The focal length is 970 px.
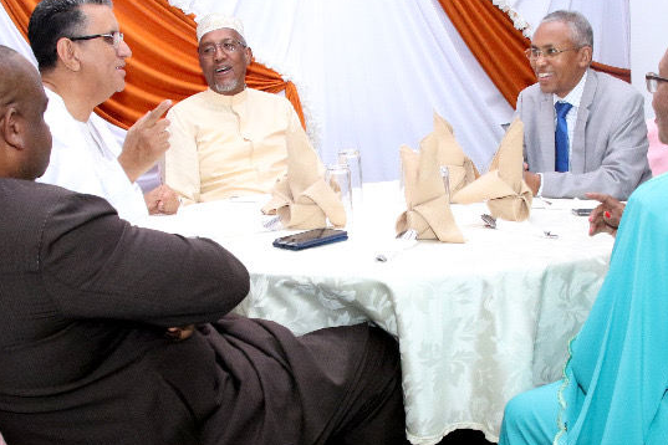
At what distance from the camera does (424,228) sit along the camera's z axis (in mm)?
2207

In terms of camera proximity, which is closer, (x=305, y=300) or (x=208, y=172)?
(x=305, y=300)

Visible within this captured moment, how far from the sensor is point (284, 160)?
4039 mm

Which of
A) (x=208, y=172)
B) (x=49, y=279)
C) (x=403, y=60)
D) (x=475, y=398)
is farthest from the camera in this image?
(x=403, y=60)

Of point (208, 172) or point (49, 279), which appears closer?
point (49, 279)

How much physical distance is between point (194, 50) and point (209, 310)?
121 inches

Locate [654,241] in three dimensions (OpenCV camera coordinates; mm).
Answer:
(505, 30, 1501)

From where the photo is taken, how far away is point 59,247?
1.44 metres

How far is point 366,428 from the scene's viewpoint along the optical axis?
1.97m

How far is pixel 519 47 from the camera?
525cm

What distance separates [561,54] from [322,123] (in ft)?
5.42

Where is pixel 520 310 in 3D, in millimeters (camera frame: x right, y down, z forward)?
(382, 179, 1964)

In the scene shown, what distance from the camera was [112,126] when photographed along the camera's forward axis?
436 cm

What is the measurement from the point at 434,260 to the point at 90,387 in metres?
0.78

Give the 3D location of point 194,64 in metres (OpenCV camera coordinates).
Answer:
(-0.63, -0.72, 4.46)

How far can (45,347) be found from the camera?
4.90 ft

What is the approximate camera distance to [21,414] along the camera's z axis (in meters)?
1.55

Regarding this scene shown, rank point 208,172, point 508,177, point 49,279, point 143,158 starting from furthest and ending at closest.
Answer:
point 208,172
point 143,158
point 508,177
point 49,279

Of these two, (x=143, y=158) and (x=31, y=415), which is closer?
(x=31, y=415)

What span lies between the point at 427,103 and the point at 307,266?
316cm

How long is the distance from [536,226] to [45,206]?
128 centimetres

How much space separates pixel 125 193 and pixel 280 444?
1.18 m

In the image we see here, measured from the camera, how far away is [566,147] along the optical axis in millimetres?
3512
